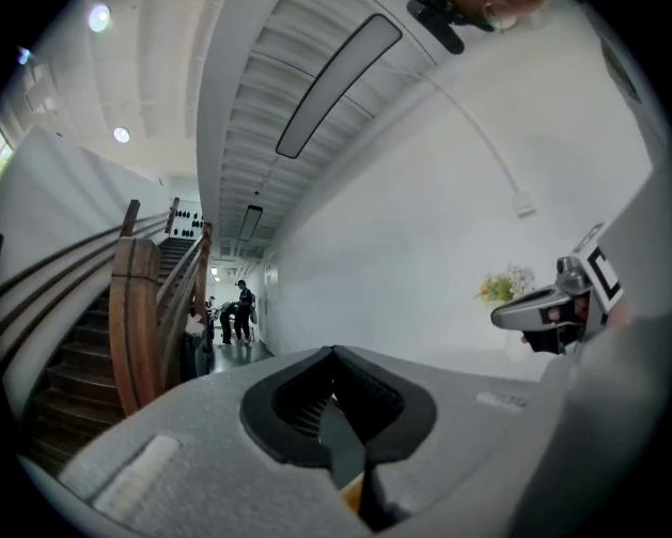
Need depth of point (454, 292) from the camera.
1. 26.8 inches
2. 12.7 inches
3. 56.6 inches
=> 1
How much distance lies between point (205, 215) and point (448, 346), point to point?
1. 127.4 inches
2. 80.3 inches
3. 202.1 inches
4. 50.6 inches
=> 1
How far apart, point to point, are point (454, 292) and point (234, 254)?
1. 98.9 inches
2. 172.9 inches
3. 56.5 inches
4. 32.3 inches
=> 2
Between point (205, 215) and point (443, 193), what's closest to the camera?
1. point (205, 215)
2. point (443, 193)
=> 2
